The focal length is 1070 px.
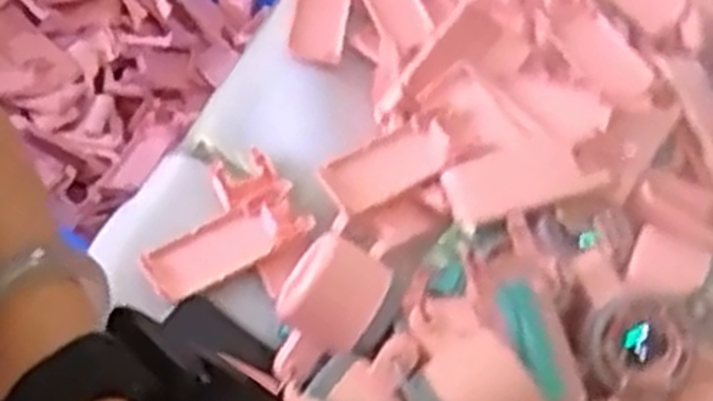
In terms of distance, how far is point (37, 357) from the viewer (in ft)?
1.11

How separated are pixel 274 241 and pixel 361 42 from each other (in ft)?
0.57

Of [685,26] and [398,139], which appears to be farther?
[685,26]

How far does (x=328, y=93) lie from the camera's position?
29.15 inches

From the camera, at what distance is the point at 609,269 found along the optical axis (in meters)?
0.60

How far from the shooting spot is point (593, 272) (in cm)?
59.9

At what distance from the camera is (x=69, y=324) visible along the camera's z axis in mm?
350

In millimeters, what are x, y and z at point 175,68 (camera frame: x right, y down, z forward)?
(-170, -124, 990)

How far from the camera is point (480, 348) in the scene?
0.58 meters

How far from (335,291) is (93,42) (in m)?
0.50

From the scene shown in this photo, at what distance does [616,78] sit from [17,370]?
465 millimetres

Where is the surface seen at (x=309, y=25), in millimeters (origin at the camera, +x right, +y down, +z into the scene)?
(-33, -123, 744)

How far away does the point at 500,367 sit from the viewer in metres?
0.58

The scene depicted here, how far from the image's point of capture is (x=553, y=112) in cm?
66.6

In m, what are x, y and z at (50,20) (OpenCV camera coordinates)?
(-0.288, -0.169, 0.990)

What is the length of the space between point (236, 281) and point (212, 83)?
0.39 metres

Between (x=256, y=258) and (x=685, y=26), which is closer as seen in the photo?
(x=256, y=258)

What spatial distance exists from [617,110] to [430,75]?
12.0 cm

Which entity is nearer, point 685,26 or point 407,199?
point 407,199

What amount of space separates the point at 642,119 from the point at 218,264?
10.83 inches

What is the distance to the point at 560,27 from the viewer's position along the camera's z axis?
71.7cm
